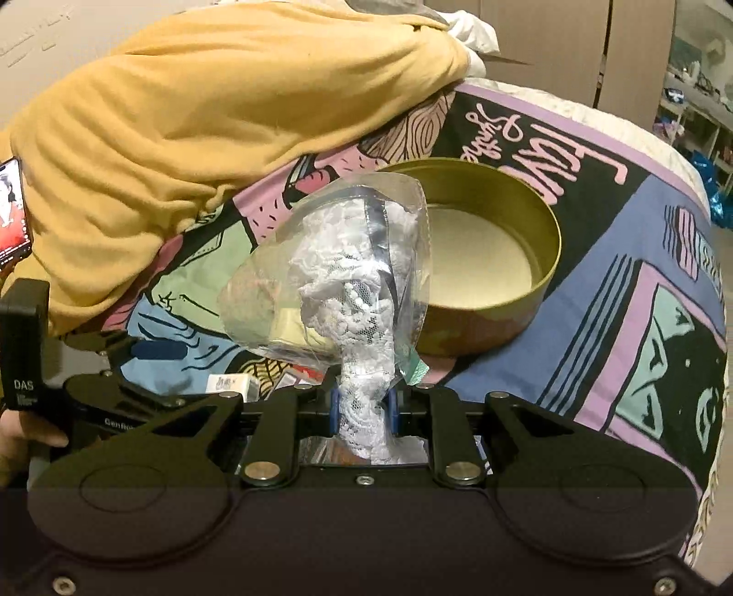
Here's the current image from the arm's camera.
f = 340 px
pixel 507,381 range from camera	313 millimetres
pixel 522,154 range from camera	578 millimetres
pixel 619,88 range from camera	1303 millimetres
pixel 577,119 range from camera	671 millimetres
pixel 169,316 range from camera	396 millimetres
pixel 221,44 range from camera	452 millimetres
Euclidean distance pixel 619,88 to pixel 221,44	2066 millimetres
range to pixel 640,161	546 millimetres
